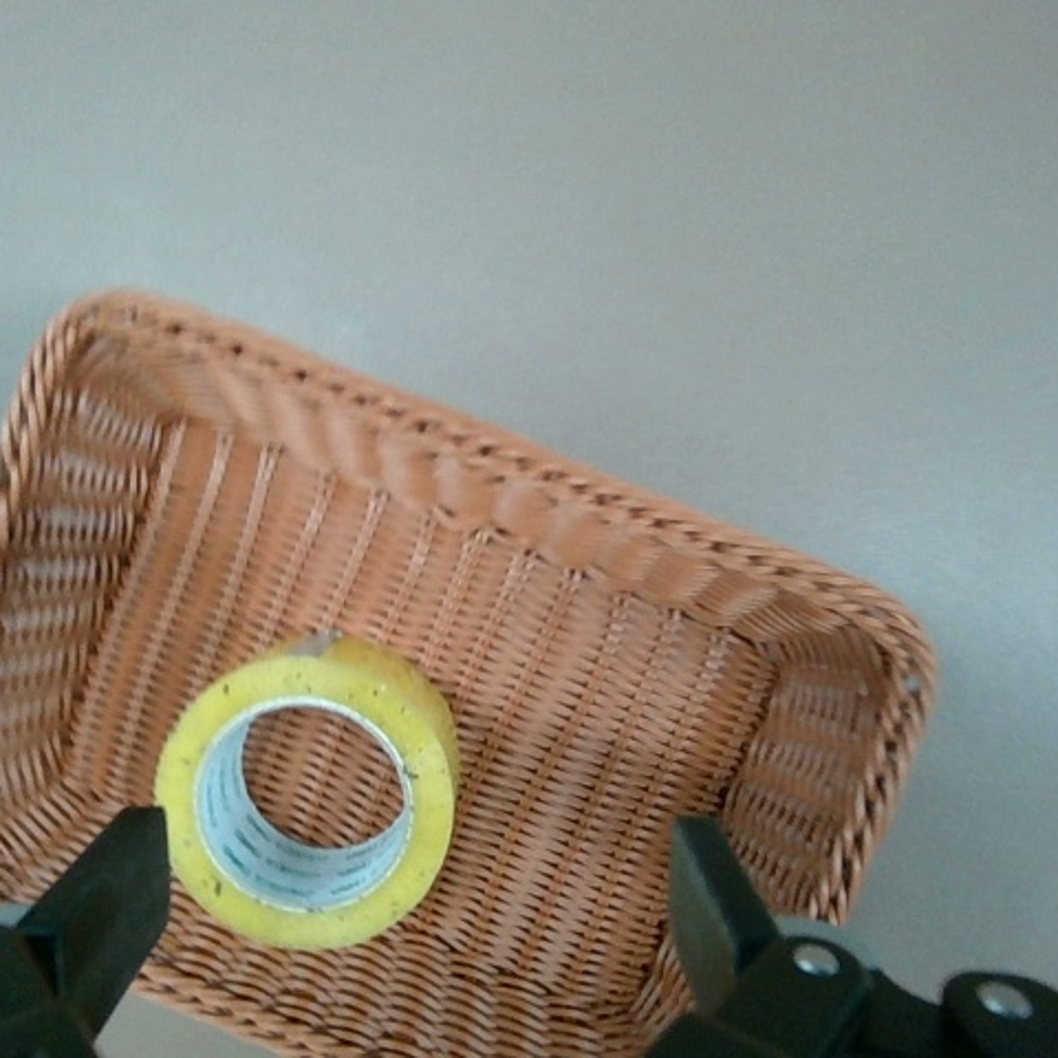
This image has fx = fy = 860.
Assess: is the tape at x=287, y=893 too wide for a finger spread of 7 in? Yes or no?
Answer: No.
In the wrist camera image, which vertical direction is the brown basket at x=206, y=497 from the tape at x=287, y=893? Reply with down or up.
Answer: Up.
